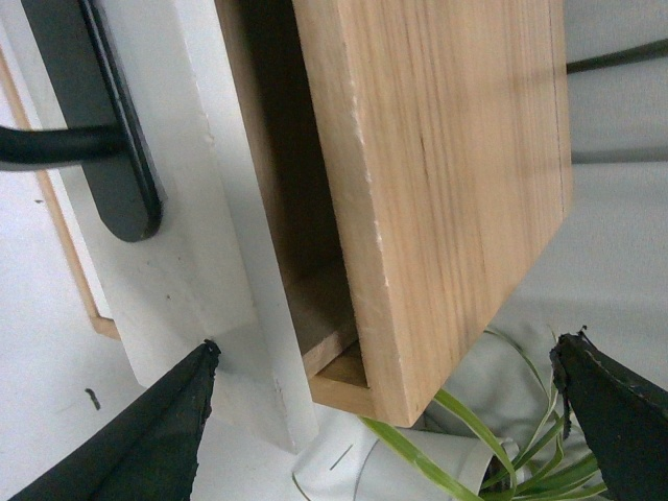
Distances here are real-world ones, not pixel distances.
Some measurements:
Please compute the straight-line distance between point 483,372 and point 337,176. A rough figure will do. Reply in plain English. In the real scene, point 483,372 and point 337,176 are separated by 42 cm, point to point.
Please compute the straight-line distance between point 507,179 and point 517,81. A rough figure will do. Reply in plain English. In the real scene, point 507,179 and point 517,81 are separated by 5 cm, point to point.
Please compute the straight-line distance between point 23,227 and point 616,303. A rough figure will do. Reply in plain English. In the real scene, point 23,227 and point 616,303 are separated by 43 cm, point to point.
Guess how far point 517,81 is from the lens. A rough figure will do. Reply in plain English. The distance from the camera to point 517,81 is 18 cm.
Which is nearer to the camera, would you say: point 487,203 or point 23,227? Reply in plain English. Of point 487,203 and point 23,227, the camera is closer to point 487,203.
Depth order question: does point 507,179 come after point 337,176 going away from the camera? yes
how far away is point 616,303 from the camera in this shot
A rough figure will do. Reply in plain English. Point 616,303 has a depth from the camera of 36 cm.
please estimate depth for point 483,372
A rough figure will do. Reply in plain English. From the viewpoint of this photo, point 483,372 is 46 cm away.
